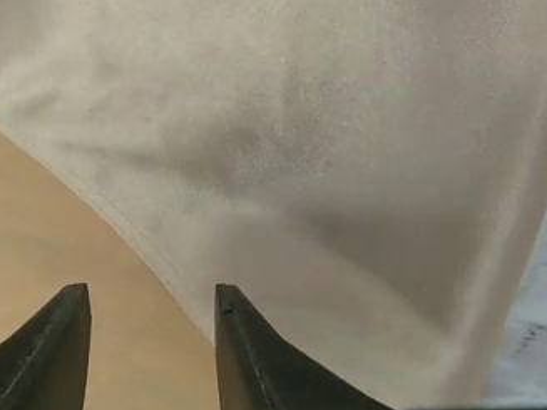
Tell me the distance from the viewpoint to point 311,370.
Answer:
9.5 centimeters.
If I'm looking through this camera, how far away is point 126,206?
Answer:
18.9 centimeters.
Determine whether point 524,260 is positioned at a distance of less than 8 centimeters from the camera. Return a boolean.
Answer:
False
